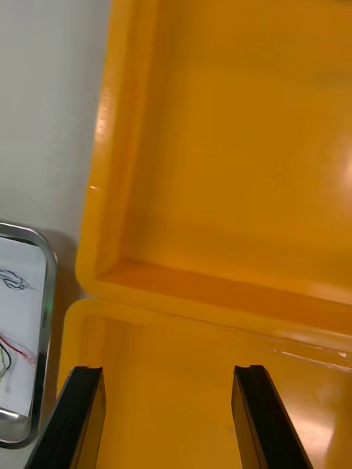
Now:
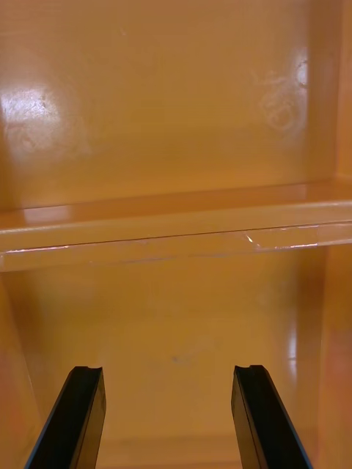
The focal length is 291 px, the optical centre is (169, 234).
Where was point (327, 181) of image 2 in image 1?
out of view
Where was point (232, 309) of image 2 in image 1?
[294, 400]
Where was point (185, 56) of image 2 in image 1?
[323, 189]
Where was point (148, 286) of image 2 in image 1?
[228, 358]
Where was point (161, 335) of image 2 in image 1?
[224, 402]
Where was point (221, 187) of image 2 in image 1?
[318, 297]
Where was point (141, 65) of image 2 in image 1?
[286, 185]
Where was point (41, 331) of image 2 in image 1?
[121, 367]
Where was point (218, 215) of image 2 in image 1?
[330, 335]
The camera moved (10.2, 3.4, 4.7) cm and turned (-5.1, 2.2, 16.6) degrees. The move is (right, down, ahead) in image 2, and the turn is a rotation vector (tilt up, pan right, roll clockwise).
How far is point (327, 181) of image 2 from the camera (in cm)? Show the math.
Match in image 1: out of view, so can't triangulate
Estimated depth ≈ 24.6 cm
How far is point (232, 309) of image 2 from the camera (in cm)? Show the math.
Match in image 1: (294, 400)
Lens distortion: small
Corrected for the turn = (294, 400) rotated by (5.1, -2.2, -16.6) degrees = (313, 327)
Shift in x = 313 - 232 = 81 px
Pixels from centre = 313 - 169 = 144 px
Depth = (focal length * move right - pixels from centre * move ahead) / shift = (291 * 10.2 - 144 * 4.7) / 81 = (2968.2 - 676.8) / 81 = 2291.4 / 81 = 28.3 cm
